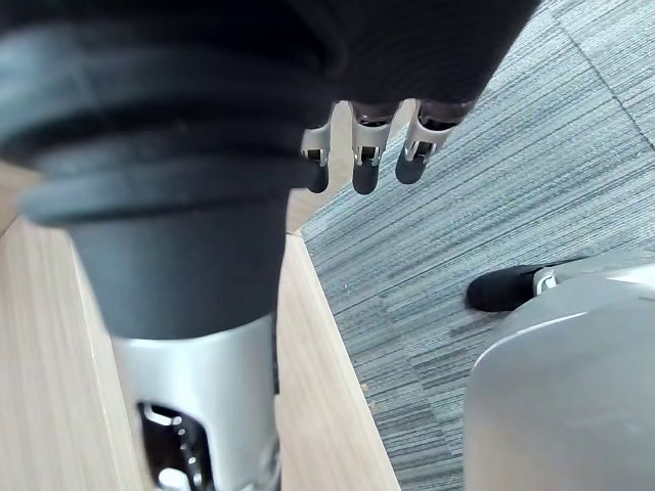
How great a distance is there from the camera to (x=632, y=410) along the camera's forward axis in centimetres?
13.1

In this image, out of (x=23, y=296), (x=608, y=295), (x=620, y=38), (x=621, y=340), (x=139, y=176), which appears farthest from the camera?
(x=620, y=38)

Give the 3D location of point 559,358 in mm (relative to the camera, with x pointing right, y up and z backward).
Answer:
(132, -55, -166)

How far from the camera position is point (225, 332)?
6.0 cm

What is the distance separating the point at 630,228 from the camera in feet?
1.448

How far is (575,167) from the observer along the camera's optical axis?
0.479 m

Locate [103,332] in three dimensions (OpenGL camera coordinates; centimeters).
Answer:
(-18.8, -6.6, -26.8)

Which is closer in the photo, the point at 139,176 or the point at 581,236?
the point at 139,176

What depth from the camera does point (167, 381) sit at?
0.061 metres

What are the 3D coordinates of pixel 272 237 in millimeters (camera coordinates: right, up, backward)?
(-10, 4, -65)

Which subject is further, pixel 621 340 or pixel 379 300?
pixel 379 300

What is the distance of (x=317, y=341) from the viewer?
23.78 inches

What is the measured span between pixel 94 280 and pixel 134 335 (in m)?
0.014

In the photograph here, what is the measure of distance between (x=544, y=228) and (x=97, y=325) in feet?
2.008

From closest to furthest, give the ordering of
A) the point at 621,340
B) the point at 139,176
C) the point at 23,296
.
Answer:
1. the point at 139,176
2. the point at 621,340
3. the point at 23,296

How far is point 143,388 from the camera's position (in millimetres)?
63

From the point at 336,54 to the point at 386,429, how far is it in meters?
0.656

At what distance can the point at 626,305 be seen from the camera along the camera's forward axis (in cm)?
16.3

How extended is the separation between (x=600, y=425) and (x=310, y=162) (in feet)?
0.587

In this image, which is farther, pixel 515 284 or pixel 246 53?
pixel 515 284

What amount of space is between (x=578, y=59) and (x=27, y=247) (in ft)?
2.683

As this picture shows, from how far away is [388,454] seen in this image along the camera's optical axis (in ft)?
1.910

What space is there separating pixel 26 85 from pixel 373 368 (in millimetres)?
637
